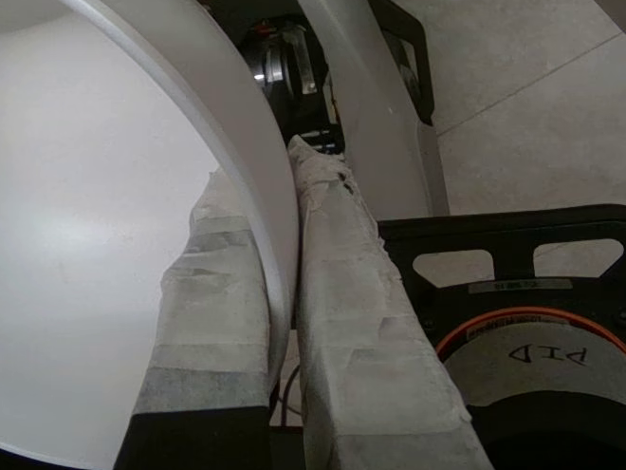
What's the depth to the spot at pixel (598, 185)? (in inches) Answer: In this image, the depth of the spot at pixel (598, 185) is roughly 49.3 in.
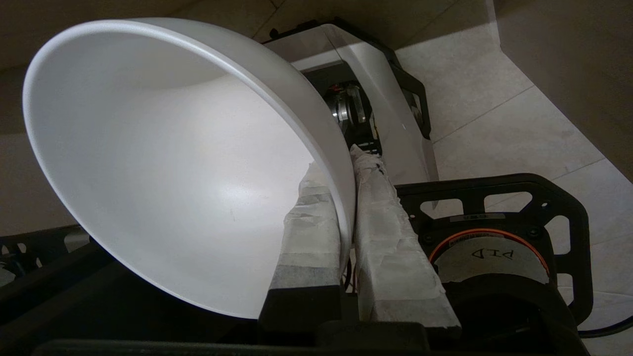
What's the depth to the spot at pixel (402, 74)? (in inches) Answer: In this image, the depth of the spot at pixel (402, 74) is roughly 30.9 in.
